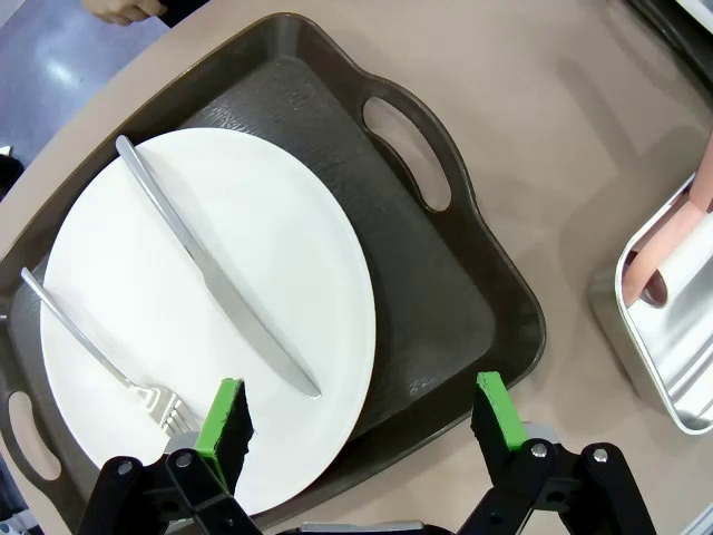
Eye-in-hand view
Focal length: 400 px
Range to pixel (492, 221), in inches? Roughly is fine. 9
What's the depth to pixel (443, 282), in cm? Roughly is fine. 24
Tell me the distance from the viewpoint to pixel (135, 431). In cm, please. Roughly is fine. 23
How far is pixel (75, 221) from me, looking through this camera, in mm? 251
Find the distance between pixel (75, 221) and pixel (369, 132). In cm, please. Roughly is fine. 23
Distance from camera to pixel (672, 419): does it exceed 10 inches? Nope
